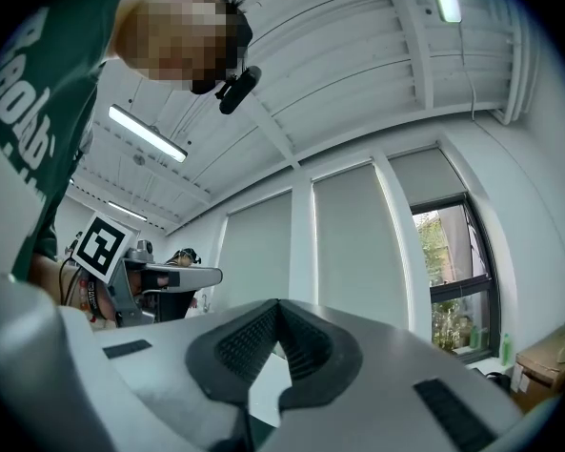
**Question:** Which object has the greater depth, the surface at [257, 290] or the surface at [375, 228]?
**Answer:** surface at [257, 290]

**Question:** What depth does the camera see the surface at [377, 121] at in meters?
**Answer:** 1.12

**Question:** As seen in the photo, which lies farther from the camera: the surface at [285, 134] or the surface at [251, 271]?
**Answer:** surface at [251, 271]

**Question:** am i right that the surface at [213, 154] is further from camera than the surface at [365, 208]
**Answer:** Yes

